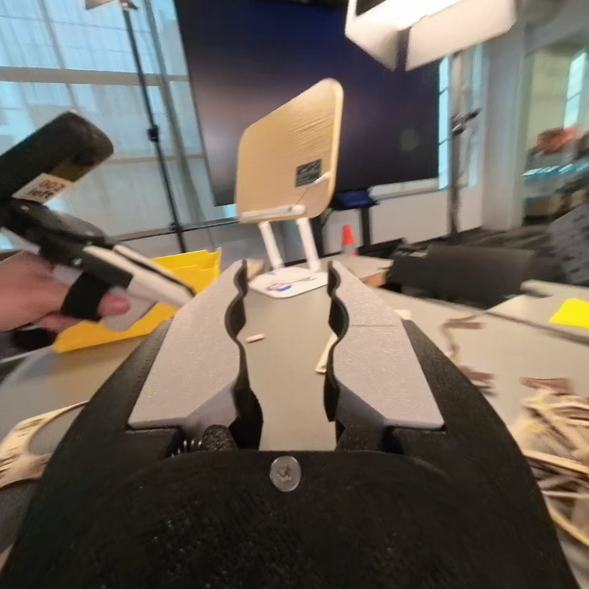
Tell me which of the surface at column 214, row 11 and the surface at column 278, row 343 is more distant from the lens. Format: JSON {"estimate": "surface at column 214, row 11"}
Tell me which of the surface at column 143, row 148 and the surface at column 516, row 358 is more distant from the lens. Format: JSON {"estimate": "surface at column 143, row 148"}
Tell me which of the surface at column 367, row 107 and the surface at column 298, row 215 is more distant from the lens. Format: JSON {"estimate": "surface at column 367, row 107"}
